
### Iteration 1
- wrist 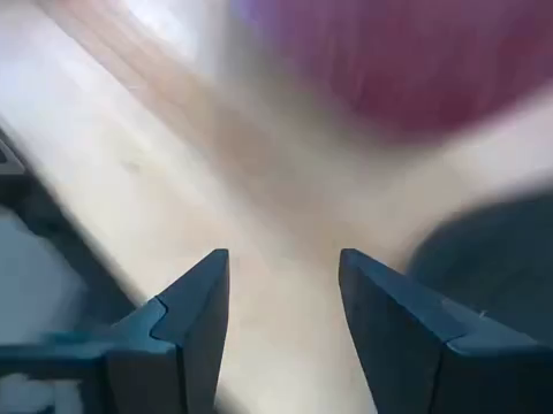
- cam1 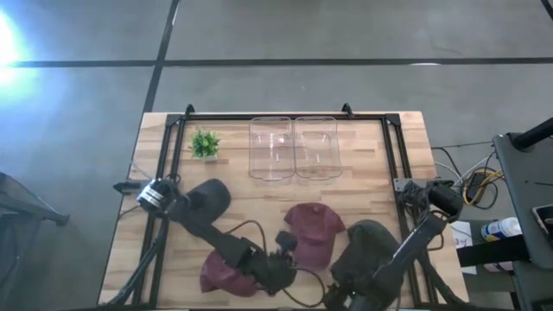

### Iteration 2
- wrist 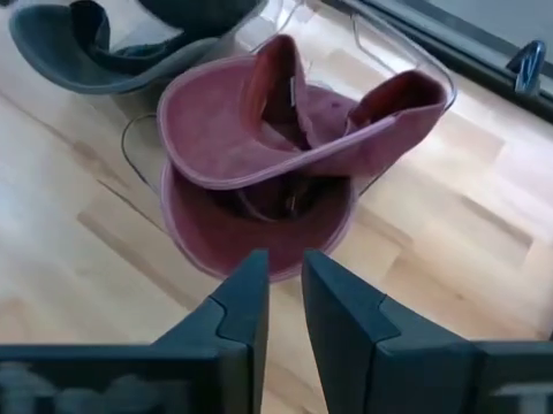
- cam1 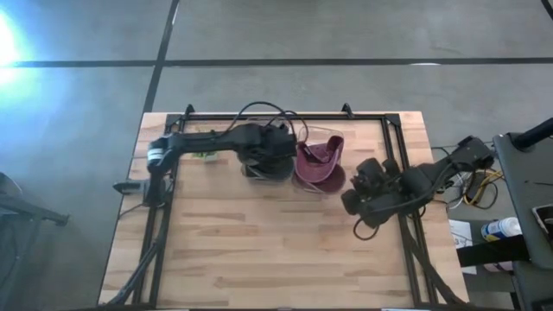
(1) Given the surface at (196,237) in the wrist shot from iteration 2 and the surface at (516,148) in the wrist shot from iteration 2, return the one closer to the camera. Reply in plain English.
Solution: Going with the surface at (196,237) in the wrist shot from iteration 2.
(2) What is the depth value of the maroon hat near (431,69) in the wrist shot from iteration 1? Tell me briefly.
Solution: 14.6 cm, roughly.
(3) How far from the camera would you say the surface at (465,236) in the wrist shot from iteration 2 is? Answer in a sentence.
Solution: Its depth is about 39.0 cm.
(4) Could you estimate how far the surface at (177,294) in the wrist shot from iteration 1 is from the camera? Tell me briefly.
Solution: 7.4 cm or so.
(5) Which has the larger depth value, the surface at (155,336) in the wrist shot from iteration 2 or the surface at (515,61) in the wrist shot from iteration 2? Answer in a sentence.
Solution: The surface at (515,61) in the wrist shot from iteration 2, it's more distant.
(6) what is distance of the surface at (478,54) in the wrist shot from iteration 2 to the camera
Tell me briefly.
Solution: 46.6 cm from the camera.
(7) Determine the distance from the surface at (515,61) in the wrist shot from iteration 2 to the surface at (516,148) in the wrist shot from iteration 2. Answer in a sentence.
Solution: It comes to 11.3 cm.
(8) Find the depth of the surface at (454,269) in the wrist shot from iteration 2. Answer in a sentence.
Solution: I'd estimate 37.7 cm.
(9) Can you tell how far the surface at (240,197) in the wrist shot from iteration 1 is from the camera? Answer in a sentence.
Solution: That's 16.6 cm.
